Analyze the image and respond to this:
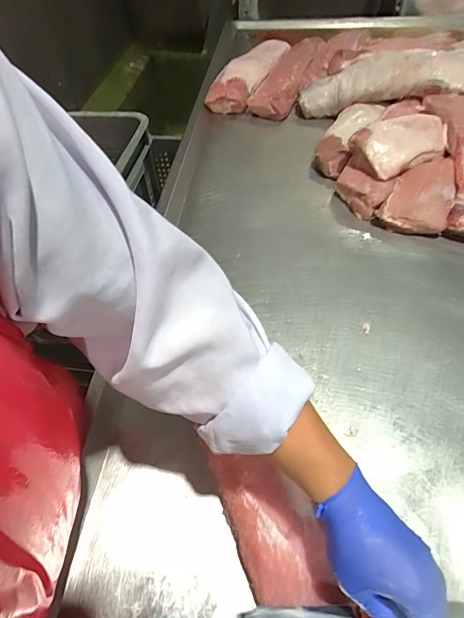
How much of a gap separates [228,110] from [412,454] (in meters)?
1.02

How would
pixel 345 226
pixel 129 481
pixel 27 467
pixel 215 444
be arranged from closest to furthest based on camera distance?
pixel 27 467 < pixel 215 444 < pixel 129 481 < pixel 345 226

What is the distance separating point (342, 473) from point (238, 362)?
138mm

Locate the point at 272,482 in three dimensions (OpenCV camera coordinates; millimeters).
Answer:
(46, 198, 426)

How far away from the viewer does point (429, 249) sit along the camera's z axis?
0.76 m

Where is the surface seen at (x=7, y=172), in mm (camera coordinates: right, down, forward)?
(-119, -72, 198)

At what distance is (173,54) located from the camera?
2.12 meters

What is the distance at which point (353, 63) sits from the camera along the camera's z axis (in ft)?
3.64

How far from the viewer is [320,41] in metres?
1.32

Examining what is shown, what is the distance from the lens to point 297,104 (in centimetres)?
110.3

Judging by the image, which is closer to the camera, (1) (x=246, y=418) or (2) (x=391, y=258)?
(1) (x=246, y=418)

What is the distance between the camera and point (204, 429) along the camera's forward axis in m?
0.35

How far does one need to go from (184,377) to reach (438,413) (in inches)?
16.10

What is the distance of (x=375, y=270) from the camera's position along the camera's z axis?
72.2 centimetres

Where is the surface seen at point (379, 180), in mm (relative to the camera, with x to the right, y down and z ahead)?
(318, -277, 805)

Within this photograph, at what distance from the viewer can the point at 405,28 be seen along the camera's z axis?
5.106 ft

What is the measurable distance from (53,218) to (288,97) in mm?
1070

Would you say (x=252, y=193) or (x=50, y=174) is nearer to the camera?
(x=50, y=174)

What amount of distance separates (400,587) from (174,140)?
1.20 meters

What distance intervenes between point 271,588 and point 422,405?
321 mm

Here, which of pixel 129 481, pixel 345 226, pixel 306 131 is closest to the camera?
pixel 129 481

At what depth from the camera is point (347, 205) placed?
33.06 inches

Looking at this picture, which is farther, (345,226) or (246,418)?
(345,226)
